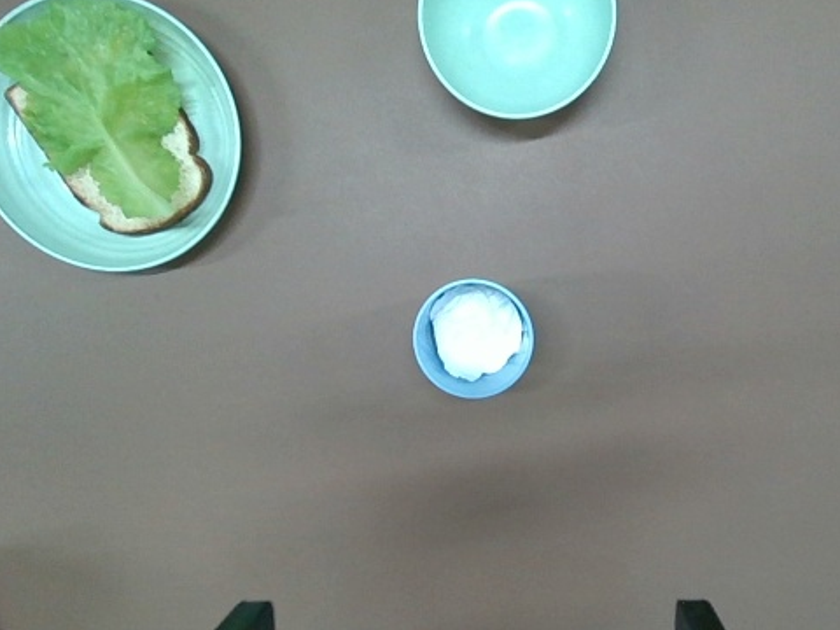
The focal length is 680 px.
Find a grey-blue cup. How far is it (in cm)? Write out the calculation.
Pixel: (489, 385)
Opposite edges: (413, 338), (532, 338)
Size in the image = 532 - 413 = 119 px
Actual size ~ 8.9 cm
Depth = focal length * actual size / size in the image = 680 * 8.9 / 119 = 50.9 cm
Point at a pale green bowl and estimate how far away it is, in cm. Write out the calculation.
Pixel: (517, 6)
Opposite edges: (419, 25), (615, 25)
Size in the image = 615 - 419 = 196 px
Actual size ~ 13.5 cm
Depth = focal length * actual size / size in the image = 680 * 13.5 / 196 = 46.8 cm
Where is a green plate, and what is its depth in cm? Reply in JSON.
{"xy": [27, 193], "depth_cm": 51.2}
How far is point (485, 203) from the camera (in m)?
0.527
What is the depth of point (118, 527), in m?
0.571
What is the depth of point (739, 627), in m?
0.594
